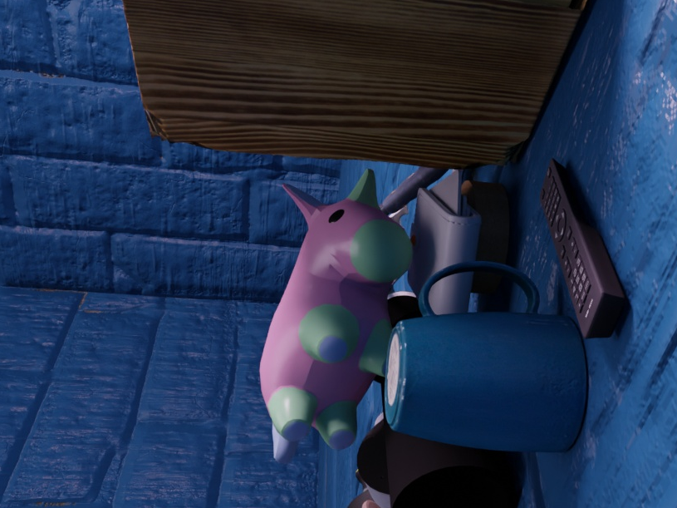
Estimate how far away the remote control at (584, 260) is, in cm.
43.4
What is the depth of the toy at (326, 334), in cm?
62.3
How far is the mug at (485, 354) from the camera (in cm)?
45.4
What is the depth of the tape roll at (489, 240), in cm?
63.8
